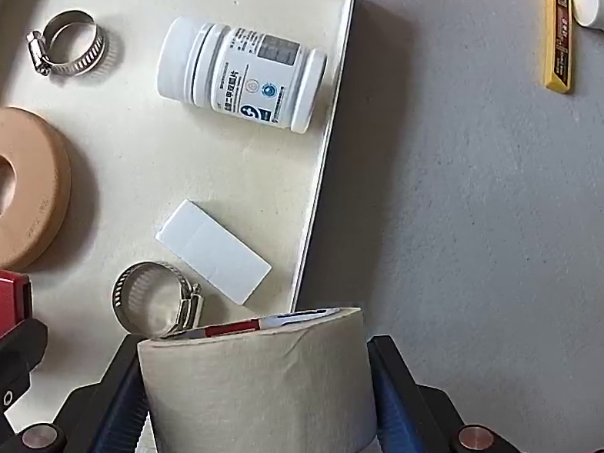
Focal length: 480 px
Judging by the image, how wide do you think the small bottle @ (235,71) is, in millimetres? Best guess: 36 mm.
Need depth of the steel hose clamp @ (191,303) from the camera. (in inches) I'd say 7.8 in.
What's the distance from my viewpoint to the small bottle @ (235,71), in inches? That's 7.1 in.
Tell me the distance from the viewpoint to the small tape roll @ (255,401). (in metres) I'd estimate 0.081 m.
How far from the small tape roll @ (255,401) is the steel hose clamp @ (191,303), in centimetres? Straight line: 12.1 cm.
